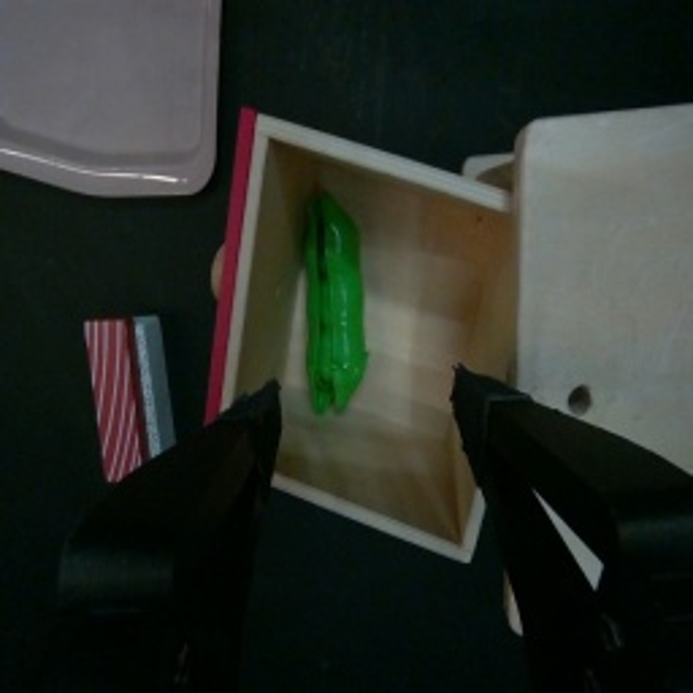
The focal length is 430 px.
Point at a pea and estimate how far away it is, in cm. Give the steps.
Pixel: (331, 299)
Edges: (306, 304), (363, 301)
Size in the image = √((363 - 306)² + (304 - 301)²) = 57 px
Actual size ≈ 3.2 cm
Depth = focal length × actual size / size in the image = 430 × 3.2 / 57 = 24.1 cm
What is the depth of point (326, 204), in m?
0.232
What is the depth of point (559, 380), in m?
0.146
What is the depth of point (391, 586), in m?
0.280
